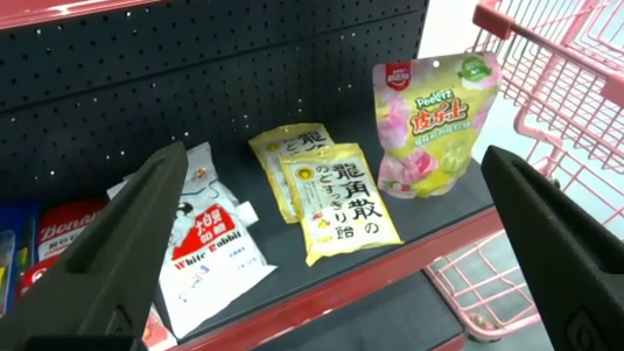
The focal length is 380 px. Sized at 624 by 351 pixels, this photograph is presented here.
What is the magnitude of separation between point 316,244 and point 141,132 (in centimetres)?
30.6

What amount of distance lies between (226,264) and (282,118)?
28.5cm

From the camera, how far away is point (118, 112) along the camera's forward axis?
527 millimetres

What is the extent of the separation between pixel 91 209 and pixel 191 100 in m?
0.217

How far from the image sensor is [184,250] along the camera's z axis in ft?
1.542

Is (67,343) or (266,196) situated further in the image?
(266,196)

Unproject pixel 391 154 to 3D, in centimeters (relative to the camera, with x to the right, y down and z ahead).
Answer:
(10.9, -2.8, 53.1)

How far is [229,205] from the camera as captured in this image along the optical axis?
511 millimetres

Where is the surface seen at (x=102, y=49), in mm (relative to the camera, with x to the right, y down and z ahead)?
(-260, -156, 469)

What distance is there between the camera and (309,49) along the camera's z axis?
595 millimetres

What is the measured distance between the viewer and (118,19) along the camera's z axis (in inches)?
17.98

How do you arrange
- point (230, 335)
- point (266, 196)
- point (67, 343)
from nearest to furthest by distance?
point (67, 343)
point (230, 335)
point (266, 196)

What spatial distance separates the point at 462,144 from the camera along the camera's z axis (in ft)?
1.775

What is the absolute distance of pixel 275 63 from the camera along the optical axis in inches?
23.02

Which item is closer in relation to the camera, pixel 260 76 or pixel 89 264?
pixel 89 264

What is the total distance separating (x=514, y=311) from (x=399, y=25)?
2.476 ft

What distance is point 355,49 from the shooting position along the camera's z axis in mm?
630
